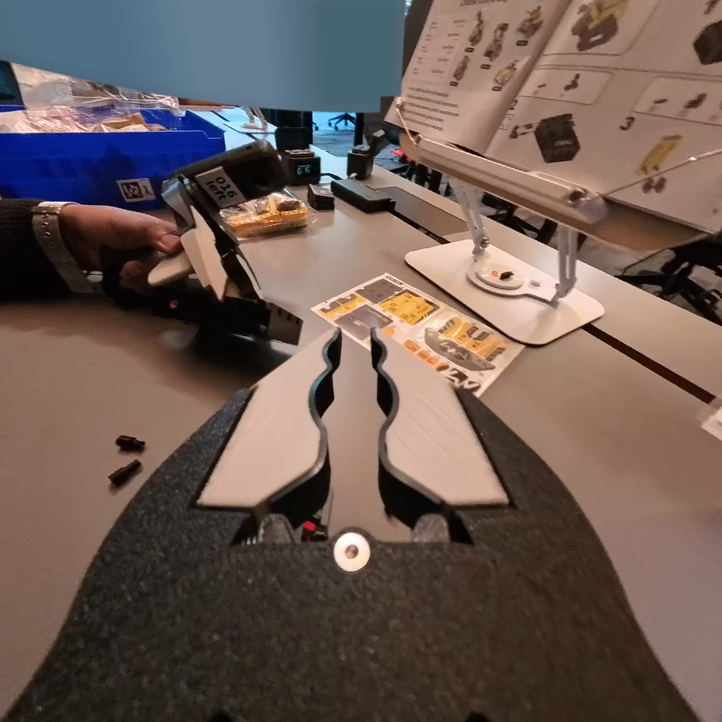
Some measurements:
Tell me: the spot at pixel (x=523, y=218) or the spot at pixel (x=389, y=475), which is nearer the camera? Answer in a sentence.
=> It looks like the spot at pixel (x=389, y=475) is nearer.
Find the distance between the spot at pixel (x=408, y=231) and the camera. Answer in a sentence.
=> Its depth is about 51.1 centimeters.
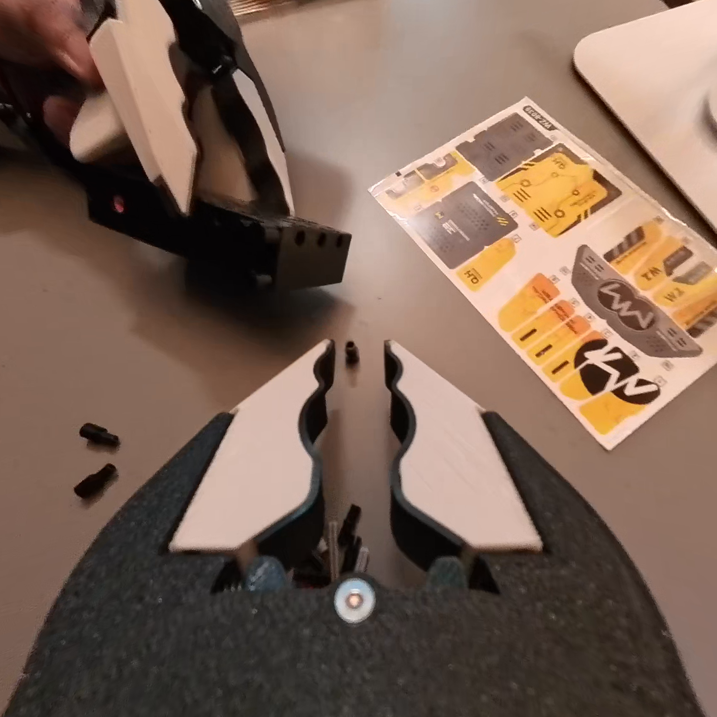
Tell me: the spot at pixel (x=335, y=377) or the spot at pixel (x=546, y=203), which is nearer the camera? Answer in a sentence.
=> It looks like the spot at pixel (x=335, y=377) is nearer.
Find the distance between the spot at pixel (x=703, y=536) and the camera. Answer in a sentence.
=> Its depth is about 14.2 centimeters.
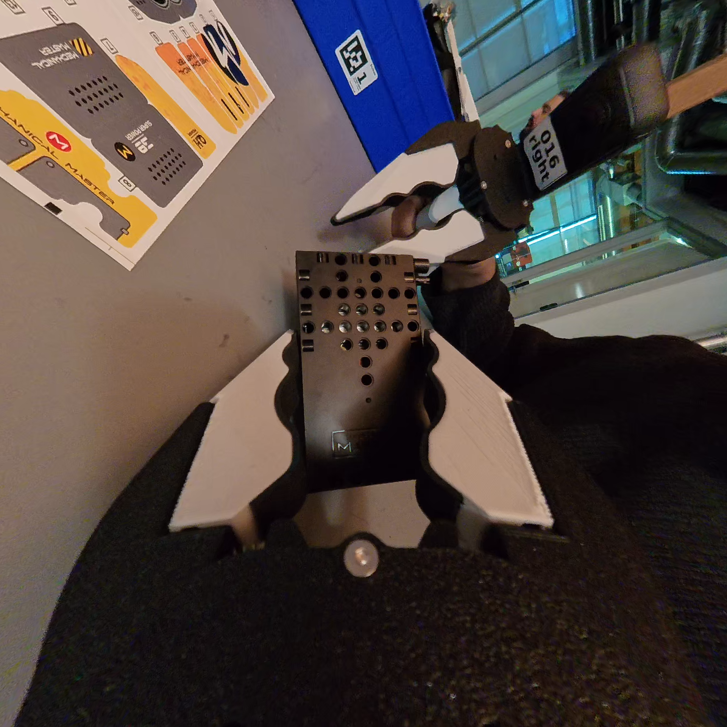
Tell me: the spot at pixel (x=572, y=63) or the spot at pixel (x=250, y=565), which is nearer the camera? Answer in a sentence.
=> It looks like the spot at pixel (x=250, y=565) is nearer.
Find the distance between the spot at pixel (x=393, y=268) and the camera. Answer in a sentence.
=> Its depth is about 14.6 centimeters.
